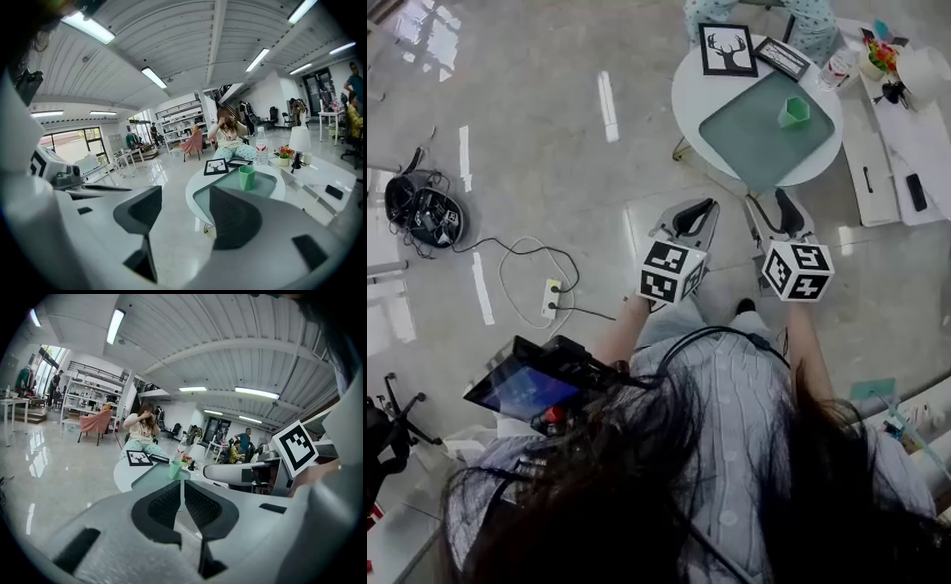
1. which of the bottle @ [262, 146] and the spot at [165, 67] does the camera see from farther away
Answer in JSON.
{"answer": "spot at [165, 67]"}
2. Checking: how far is the spot at [243, 134] from my camera right now (meters)? Round it. Answer in JSON.
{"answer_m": 1.1}
3. From where this photo was taken, how far away is the spot at [206, 126] (meters)? Round it. Answer in JSON.
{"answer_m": 3.6}
4. Kindly provide the distance between the bottle @ [262, 146] and the spot at [137, 83]. Measure in meters. Round it. Answer in JSON.
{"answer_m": 3.2}
5. What is the distance between the camera and the spot at [232, 135] (meters)? Round it. Answer in JSON.
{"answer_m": 1.0}
6. What's the depth of the spot at [141, 101] in this frame (meters)? Round it. Answer in JSON.
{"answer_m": 3.4}
7. Work out which of the spot at [137, 83] and the spot at [235, 72] is closer to the camera. Answer in JSON.
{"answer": "spot at [137, 83]"}
